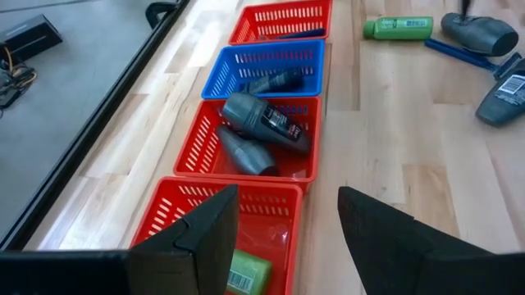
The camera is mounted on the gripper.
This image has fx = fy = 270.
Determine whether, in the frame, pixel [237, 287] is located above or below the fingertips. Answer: Below.
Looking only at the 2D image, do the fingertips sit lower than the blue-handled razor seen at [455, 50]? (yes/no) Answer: Yes.
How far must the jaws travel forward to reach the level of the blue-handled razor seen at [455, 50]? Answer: Roughly 12 in.
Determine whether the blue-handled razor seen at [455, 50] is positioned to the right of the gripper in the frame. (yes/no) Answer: Yes.
